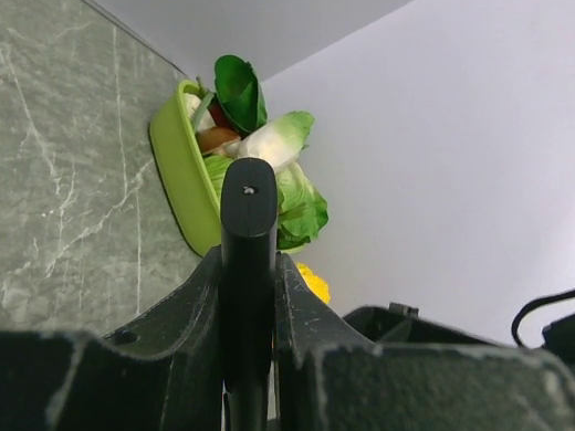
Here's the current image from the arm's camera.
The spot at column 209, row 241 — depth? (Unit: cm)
57.6 centimetres
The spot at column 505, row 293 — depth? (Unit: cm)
76.1 centimetres
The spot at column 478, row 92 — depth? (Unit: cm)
81.5 centimetres
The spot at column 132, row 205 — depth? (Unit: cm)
51.7 centimetres
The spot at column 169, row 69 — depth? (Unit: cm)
78.4 centimetres
